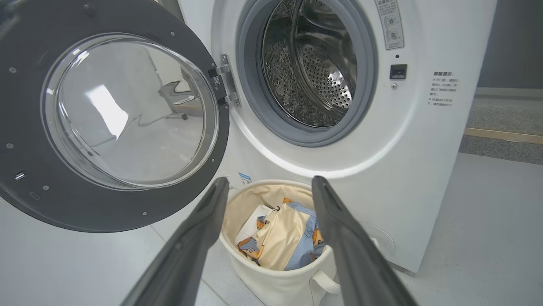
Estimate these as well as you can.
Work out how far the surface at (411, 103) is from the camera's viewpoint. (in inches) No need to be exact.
Maybe 12 inches.
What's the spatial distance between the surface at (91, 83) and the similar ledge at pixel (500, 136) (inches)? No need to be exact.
Estimated: 47 inches.
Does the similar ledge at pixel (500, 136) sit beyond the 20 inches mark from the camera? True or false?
true
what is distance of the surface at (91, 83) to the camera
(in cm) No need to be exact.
Somewhere near 34 centimetres.
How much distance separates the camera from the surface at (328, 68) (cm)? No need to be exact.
72 centimetres from the camera.
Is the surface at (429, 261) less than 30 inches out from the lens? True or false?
true
